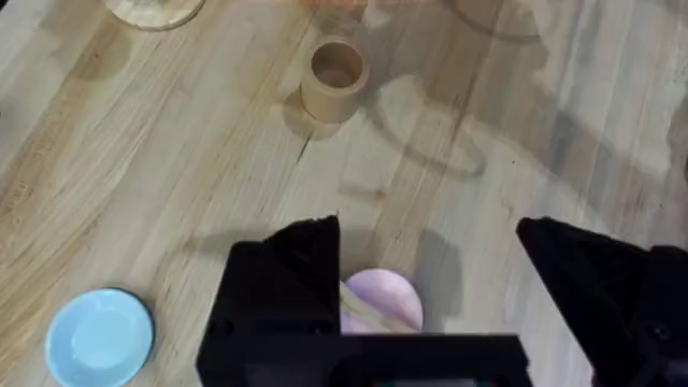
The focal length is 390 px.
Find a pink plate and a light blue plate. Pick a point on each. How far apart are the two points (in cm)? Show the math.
Pink plate: at (392, 292), depth ≈ 34.5 cm
Light blue plate: at (99, 335), depth ≈ 31.5 cm
Difference in the image plane ≈ 24.2 cm
Depth difference = 34.5 - 31.5 = 3.0 cm
Total distance = √(difference in the image plane² + depth difference²) = √(24.2² + 3.0²) = 24.4 cm
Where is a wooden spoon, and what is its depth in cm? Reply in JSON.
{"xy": [366, 312], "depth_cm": 33.4}
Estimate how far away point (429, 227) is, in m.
0.369
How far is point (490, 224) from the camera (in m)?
0.377
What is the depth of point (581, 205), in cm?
39.2
